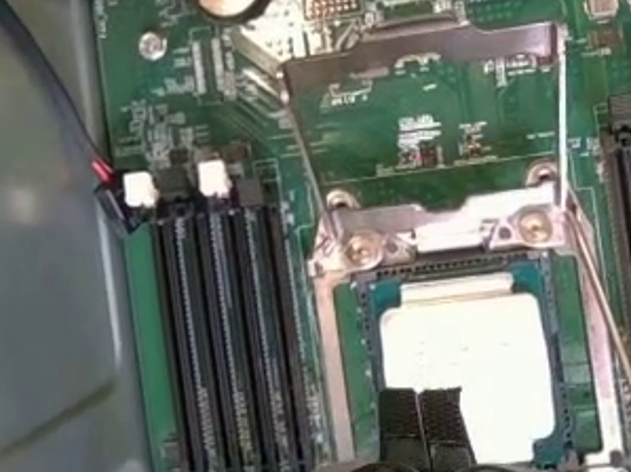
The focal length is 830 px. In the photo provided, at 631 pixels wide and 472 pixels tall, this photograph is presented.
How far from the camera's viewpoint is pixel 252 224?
0.756 ft

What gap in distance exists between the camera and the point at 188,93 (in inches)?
9.23

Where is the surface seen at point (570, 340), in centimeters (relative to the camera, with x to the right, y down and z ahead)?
(6.7, 2.7, 21.8)

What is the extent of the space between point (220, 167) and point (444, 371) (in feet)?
0.259

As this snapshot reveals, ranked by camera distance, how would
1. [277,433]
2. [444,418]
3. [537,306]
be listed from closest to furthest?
[444,418] → [537,306] → [277,433]

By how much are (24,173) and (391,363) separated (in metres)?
0.104

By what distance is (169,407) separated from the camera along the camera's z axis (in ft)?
0.789

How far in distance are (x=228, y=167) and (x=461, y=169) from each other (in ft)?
0.204

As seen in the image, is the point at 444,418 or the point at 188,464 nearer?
the point at 444,418

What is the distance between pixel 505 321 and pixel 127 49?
12.9cm

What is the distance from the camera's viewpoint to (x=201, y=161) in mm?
233

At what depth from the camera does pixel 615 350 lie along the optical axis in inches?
8.56

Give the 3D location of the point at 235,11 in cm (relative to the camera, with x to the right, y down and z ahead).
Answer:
(-2.2, -6.2, 22.5)

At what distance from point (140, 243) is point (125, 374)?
36 mm

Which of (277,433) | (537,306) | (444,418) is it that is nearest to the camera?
(444,418)

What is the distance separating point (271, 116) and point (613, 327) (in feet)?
0.350

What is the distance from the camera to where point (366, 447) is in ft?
0.758

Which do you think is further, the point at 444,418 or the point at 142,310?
the point at 142,310

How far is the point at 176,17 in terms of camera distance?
9.19 inches

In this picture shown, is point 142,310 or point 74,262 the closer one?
point 74,262

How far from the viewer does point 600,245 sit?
0.217m

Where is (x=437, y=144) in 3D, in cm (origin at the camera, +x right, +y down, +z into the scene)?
(3.3, -2.5, 22.4)

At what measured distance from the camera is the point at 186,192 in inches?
8.62
